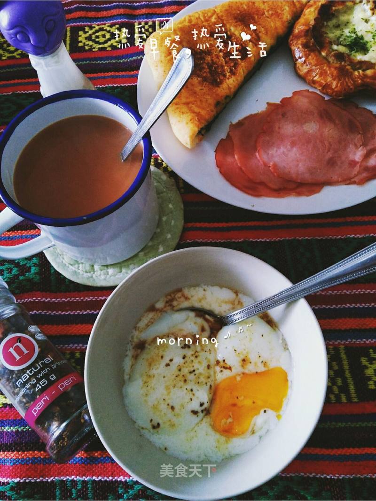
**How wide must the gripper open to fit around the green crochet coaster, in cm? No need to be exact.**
I'd say 10 cm.

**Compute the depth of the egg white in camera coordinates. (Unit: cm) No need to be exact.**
Approximately 42 cm.

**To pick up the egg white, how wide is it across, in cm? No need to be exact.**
About 11 cm, judging by the image.

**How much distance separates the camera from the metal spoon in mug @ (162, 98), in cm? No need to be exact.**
That's 38 cm.

